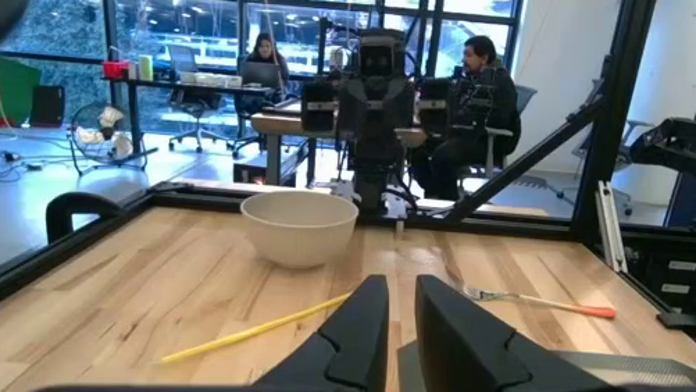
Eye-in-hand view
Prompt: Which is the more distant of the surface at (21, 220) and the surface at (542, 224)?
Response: The surface at (21, 220) is farther.

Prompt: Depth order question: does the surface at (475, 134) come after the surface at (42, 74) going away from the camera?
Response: Nope

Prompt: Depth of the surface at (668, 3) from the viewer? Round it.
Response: Around 3.5 m.

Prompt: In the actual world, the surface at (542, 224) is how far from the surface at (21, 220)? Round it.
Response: Looks like 3.1 m.

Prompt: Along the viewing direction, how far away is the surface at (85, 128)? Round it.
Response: The camera is 4.0 m from the surface at (85, 128).

